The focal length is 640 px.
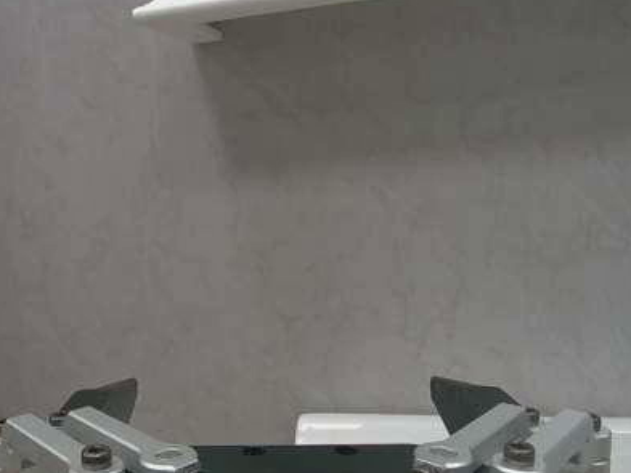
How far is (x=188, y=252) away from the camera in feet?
2.022

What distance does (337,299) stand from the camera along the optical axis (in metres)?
0.600

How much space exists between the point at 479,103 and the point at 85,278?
1.380ft

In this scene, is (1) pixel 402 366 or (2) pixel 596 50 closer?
(2) pixel 596 50

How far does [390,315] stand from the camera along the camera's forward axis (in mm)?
595

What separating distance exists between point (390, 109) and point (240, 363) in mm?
286

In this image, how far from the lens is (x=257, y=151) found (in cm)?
58.8

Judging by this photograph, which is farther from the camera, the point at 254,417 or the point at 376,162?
the point at 254,417

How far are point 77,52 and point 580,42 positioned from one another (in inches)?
17.89

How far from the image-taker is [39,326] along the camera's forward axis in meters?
0.659

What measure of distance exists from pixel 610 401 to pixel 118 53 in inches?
21.91

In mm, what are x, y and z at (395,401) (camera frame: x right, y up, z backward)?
(76, -158, -608)

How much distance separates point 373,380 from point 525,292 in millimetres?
161

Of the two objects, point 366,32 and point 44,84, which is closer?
point 366,32

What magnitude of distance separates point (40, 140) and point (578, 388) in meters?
0.569

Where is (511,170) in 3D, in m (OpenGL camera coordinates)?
(0.167, 0.057, -0.557)

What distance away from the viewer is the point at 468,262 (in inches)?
22.65

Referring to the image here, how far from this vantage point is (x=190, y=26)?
517 mm

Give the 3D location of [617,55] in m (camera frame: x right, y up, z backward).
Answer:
(0.242, 0.146, -0.530)

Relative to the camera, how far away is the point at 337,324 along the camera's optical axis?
0.604 meters

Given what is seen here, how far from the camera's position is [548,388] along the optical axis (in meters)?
0.584
